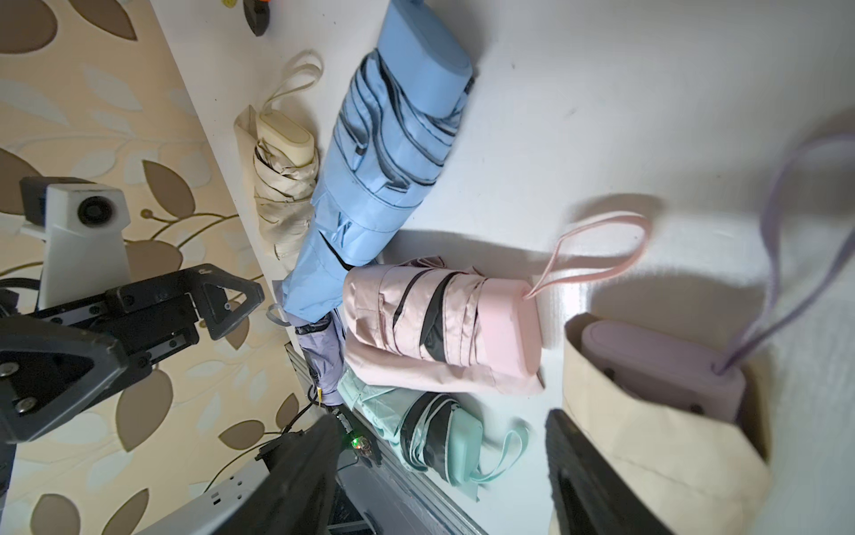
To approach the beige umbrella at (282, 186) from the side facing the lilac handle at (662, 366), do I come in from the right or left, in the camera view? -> Right.
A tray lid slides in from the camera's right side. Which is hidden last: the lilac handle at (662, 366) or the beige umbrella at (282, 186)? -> The beige umbrella.
